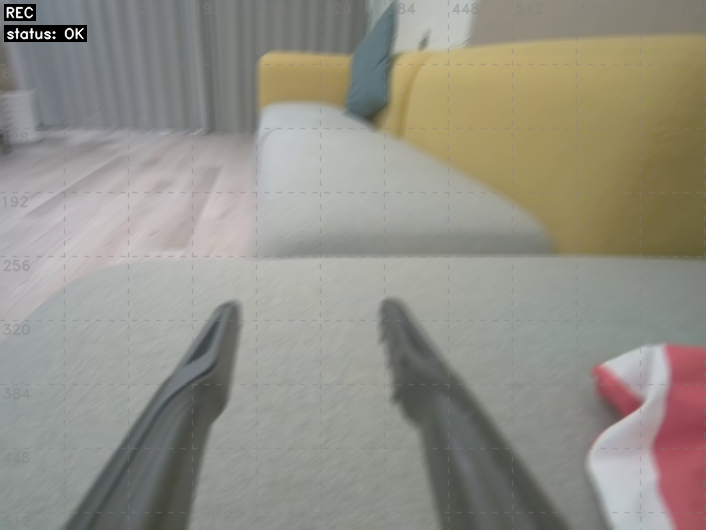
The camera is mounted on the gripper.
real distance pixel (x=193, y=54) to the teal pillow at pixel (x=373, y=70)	86.0 inches
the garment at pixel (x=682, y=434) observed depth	8.2 inches
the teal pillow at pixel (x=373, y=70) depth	69.3 inches
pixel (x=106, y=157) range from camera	87.7 inches
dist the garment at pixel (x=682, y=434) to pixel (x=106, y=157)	112.1 inches
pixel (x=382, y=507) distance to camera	7.4 inches
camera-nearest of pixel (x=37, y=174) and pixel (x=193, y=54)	Pixel (x=37, y=174)
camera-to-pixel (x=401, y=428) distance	9.1 inches
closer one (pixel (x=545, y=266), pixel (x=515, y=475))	Pixel (x=515, y=475)
